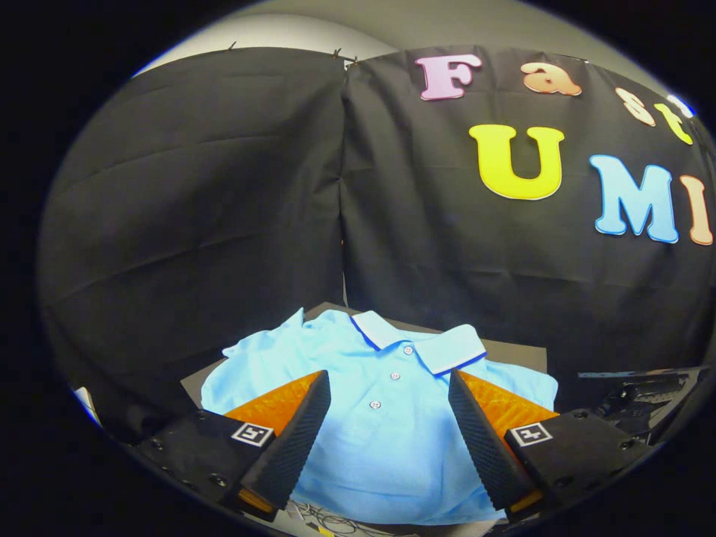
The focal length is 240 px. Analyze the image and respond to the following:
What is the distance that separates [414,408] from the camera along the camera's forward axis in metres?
0.16

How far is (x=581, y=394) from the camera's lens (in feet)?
1.62

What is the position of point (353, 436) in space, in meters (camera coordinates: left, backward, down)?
(0.010, -0.141, 0.143)

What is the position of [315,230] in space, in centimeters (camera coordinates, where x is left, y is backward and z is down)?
(14.4, -80.6, -14.7)

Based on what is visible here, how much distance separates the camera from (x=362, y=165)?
80.2 cm

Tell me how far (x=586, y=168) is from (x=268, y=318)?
116.7 cm

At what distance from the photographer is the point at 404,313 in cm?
88.0

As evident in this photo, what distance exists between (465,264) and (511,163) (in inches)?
16.83

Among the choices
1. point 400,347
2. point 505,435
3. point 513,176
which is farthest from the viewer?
point 513,176

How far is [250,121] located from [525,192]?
91.8cm

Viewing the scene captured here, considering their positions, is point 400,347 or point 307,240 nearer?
point 400,347

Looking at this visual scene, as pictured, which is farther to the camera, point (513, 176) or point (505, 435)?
point (513, 176)

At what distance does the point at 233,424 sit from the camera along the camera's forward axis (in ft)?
0.22

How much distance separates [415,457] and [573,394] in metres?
0.94

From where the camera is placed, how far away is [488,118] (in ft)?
1.97

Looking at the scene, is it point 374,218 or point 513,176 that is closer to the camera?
point 513,176

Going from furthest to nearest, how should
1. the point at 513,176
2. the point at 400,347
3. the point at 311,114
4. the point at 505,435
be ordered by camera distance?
the point at 311,114, the point at 513,176, the point at 400,347, the point at 505,435

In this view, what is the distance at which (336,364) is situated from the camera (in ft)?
0.74

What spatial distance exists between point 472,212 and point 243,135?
78.6 cm

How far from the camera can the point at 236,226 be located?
641mm

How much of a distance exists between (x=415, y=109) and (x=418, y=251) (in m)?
0.63

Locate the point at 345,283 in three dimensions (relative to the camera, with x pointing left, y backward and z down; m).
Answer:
(0.048, -0.928, 0.063)

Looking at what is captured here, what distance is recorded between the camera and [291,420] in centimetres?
8.4
